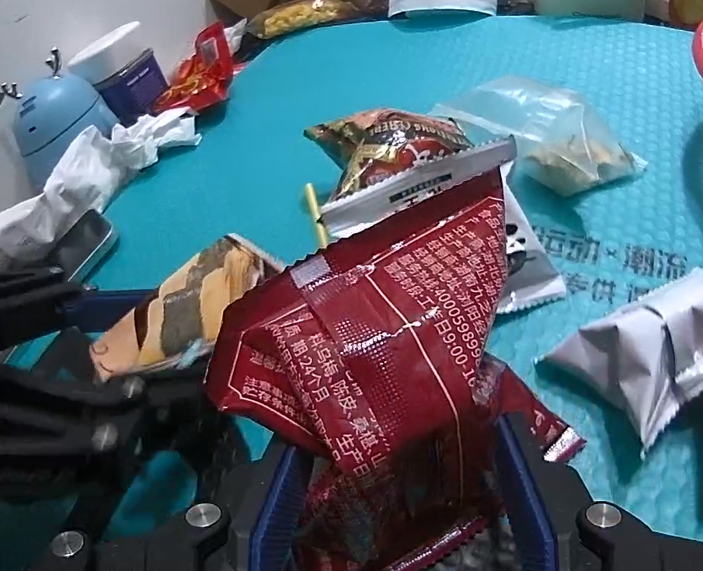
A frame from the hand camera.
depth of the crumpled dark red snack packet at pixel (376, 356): 9.8 cm
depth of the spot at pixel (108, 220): 28.7 cm
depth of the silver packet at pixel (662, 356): 11.1 cm
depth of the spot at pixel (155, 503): 16.4 cm
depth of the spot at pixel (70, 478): 10.9 cm
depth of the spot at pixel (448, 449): 10.5 cm
